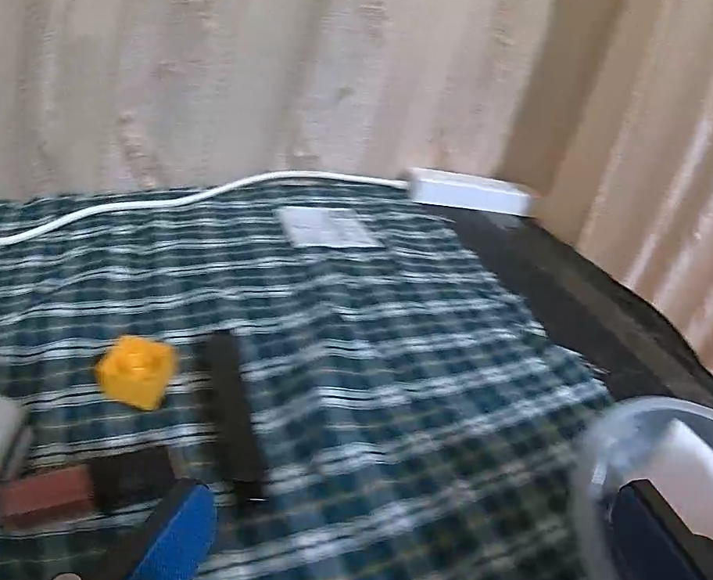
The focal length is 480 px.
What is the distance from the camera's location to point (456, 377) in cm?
29.9

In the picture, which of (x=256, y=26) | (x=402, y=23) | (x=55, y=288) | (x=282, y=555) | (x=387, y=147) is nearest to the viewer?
(x=282, y=555)

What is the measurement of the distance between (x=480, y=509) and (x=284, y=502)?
97 mm

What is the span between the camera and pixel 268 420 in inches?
9.60

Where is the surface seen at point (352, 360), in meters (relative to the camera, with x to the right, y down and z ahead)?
(-0.002, 0.043, 0.292)

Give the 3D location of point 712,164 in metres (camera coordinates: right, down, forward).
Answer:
(0.575, -0.228, 0.615)

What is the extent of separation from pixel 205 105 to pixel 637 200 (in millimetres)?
558

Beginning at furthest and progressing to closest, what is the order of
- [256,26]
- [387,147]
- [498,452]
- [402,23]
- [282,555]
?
[387,147] → [402,23] → [256,26] → [498,452] → [282,555]

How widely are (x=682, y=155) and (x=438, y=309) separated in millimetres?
449

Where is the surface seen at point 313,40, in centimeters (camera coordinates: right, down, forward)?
(-4.4, -23.1, 40.1)

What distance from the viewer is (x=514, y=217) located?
1.871 feet

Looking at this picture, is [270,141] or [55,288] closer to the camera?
[55,288]

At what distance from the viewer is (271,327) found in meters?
0.308

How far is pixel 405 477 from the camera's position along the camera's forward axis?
0.227 meters

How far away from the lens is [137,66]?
0.367 metres

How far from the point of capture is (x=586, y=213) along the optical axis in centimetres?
51.9

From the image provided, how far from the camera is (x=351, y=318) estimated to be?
0.331m

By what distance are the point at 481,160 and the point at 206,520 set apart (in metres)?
0.563

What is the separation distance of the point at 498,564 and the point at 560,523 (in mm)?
48

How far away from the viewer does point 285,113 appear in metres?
0.447

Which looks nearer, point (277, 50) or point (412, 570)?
point (412, 570)

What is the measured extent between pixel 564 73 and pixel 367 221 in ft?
1.017

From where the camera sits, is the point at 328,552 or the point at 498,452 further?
the point at 498,452
